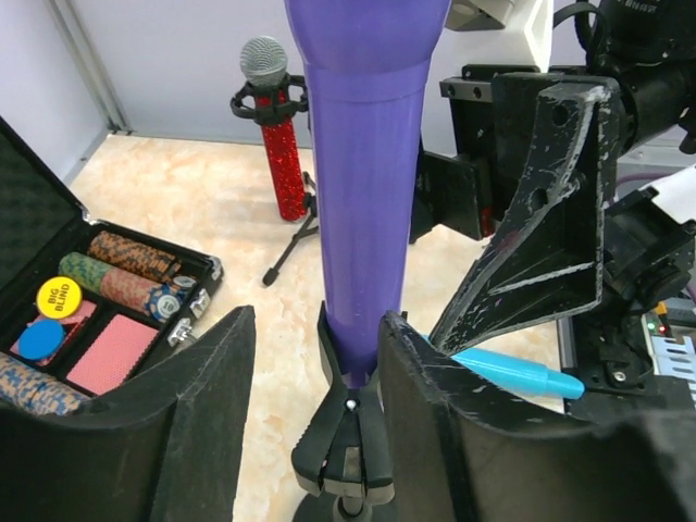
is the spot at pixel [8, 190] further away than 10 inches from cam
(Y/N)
Y
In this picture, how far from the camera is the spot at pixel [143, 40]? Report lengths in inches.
approx. 28.2 inches
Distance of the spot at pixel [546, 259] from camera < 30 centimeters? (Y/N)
Y
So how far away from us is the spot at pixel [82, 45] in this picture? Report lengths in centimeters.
approx. 71.9 centimeters
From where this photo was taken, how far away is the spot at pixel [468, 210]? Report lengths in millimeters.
approx. 285 millimeters
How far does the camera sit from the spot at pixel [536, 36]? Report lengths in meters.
approx. 0.218 meters
